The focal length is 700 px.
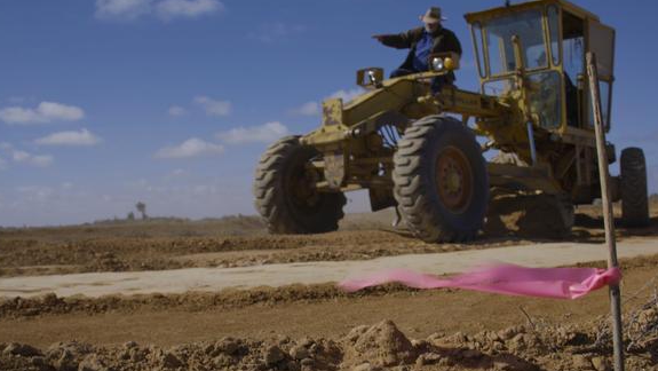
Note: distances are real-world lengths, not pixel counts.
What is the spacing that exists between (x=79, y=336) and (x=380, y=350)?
190cm

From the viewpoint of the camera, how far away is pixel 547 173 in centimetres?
1144

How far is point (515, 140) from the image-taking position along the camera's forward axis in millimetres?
12308

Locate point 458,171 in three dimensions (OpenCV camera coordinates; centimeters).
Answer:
(174, -19, 940)

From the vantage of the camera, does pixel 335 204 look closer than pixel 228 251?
No

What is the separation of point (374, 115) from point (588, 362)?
6.64m

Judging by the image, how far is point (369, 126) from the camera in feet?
31.1

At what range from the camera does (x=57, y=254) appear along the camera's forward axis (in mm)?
8809

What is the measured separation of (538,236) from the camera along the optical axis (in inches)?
418

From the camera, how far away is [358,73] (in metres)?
10.3

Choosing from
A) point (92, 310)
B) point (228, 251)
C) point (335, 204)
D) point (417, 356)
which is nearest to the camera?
point (417, 356)

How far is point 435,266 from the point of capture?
6602mm

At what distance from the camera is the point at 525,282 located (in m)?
3.00

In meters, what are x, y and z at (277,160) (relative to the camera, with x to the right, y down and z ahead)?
(-0.77, -0.37, 10.44)

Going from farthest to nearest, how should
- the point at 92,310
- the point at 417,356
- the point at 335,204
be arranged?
1. the point at 335,204
2. the point at 92,310
3. the point at 417,356

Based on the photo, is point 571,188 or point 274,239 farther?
point 571,188

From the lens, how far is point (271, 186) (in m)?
10.5

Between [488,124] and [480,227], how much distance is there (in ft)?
10.9

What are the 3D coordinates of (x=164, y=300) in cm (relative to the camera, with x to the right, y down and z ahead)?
(-120, 84, 506)

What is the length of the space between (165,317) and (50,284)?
2134 millimetres

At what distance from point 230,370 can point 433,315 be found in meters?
1.79

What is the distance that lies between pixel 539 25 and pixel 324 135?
15.5 ft
